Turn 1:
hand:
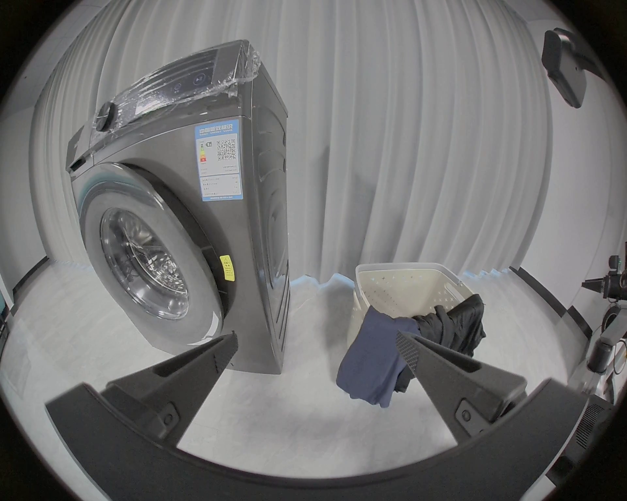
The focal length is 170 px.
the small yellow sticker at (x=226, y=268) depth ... 285 mm
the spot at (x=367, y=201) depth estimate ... 777 mm
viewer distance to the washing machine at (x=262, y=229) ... 296 mm
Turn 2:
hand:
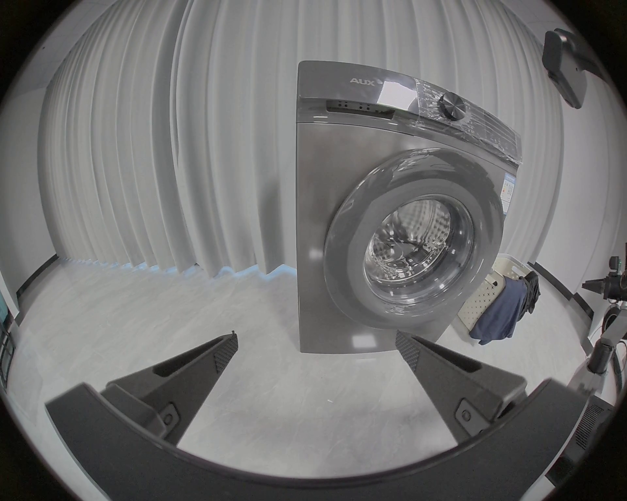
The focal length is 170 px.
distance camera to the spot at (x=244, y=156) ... 727 mm
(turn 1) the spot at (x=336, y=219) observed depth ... 854 mm
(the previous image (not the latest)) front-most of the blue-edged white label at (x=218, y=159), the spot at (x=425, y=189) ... the blue-edged white label at (x=218, y=159)
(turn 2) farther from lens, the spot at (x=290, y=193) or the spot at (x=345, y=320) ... the spot at (x=290, y=193)
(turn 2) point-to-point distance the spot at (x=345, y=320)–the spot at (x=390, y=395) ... 344 mm
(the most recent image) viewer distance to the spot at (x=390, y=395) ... 443 mm
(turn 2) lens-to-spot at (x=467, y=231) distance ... 344 mm
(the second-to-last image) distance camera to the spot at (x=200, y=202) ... 226 mm
